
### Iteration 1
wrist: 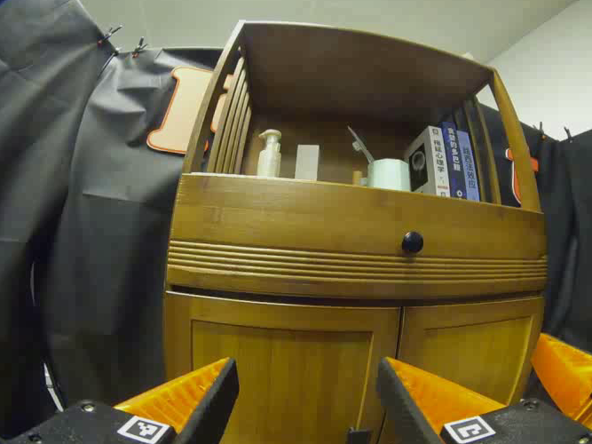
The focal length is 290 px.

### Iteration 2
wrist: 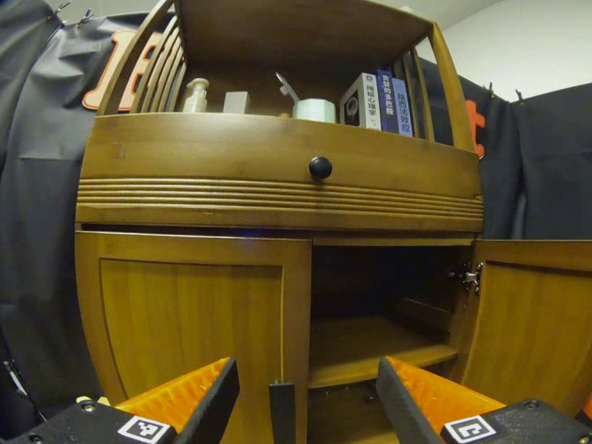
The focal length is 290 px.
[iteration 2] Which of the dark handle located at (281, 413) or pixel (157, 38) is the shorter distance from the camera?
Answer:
The dark handle located at (281, 413).

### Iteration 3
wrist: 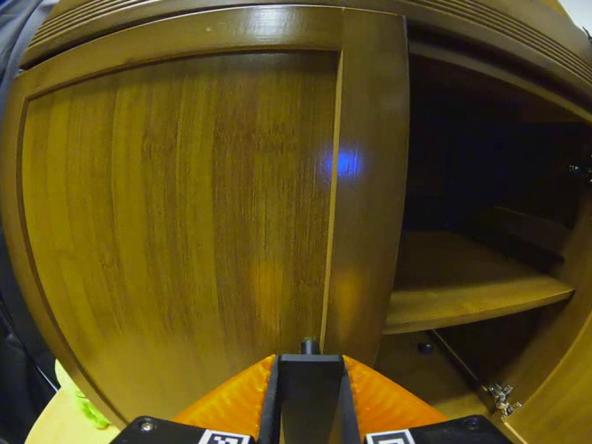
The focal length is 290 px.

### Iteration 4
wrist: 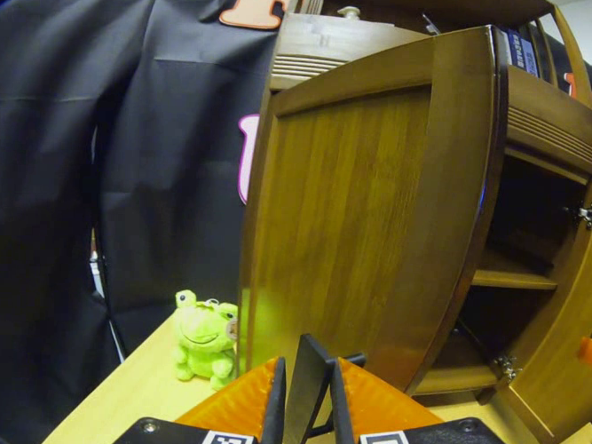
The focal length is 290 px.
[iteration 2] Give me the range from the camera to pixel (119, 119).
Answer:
26.2 cm.
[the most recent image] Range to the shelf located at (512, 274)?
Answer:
37.5 cm.
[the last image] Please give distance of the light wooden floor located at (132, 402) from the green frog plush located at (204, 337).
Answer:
23.4 cm.
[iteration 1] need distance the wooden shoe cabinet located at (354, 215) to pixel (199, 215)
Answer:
17.3 cm.
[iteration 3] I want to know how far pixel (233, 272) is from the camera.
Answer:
13.7 cm.
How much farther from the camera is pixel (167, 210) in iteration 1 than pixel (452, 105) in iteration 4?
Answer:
52.1 cm.
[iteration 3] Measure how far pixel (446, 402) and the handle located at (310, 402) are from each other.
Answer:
39.0 cm.
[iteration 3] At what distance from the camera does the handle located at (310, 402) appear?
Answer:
12.1 cm.
